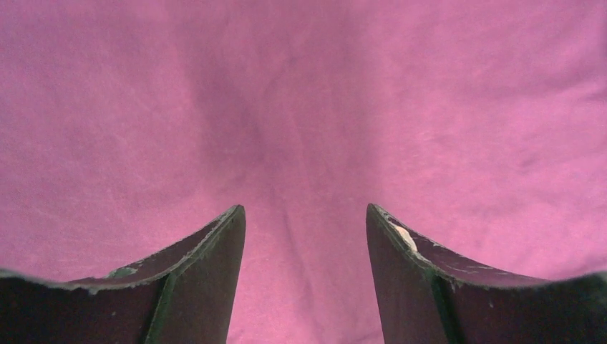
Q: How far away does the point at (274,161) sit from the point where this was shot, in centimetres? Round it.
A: From where the picture was taken, the point at (274,161) is about 21 centimetres away.
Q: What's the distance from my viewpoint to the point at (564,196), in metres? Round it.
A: The distance from the camera to the point at (564,196) is 0.24 metres.
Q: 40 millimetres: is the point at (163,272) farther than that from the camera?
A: Yes.
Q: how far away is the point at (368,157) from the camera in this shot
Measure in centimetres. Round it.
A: Measured from the camera, the point at (368,157) is 21 centimetres away.
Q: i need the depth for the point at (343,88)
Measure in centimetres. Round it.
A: In camera coordinates, the point at (343,88) has a depth of 20 centimetres.
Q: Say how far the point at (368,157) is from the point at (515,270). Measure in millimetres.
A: Straight-line distance, the point at (368,157) to the point at (515,270): 163 millimetres.
